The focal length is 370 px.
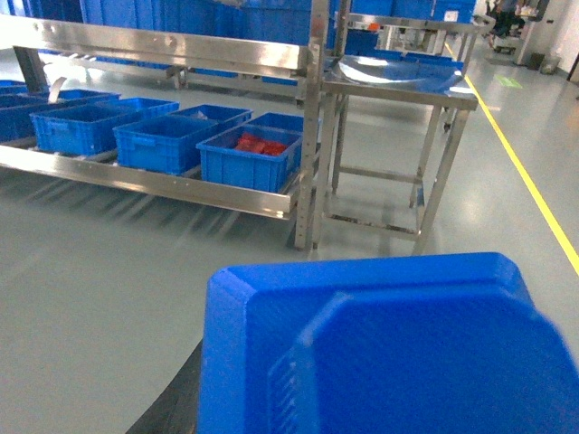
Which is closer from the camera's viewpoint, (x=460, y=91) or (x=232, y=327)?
(x=232, y=327)

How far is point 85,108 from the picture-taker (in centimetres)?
198.0

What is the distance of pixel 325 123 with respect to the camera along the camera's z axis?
142.2 cm

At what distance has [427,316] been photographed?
6.1 cm

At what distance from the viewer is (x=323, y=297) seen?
0.077 m

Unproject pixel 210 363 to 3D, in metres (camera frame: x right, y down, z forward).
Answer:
(-0.020, 0.031, 0.082)

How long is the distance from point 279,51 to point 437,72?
33.10 inches

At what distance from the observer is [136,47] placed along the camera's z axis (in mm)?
1249

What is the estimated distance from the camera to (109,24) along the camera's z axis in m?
1.303

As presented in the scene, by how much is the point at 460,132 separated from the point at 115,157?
1.539m

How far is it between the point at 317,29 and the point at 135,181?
969 mm

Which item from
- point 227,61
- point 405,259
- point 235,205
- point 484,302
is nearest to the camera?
point 484,302

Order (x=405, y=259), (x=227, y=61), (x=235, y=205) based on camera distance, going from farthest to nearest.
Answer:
1. (x=235, y=205)
2. (x=227, y=61)
3. (x=405, y=259)

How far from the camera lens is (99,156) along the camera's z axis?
5.461 feet

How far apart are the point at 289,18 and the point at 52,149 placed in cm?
125.1

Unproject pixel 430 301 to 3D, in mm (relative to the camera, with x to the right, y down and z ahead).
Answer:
(22, 13, 62)

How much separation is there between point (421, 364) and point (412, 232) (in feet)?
5.364

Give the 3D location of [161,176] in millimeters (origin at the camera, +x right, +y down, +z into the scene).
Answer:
(-575, -210, 1538)

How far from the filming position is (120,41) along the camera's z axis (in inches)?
49.25

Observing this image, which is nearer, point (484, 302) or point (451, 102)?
point (484, 302)

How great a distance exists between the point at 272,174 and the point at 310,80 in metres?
0.374

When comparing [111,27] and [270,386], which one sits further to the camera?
[111,27]

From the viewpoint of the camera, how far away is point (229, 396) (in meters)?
0.072
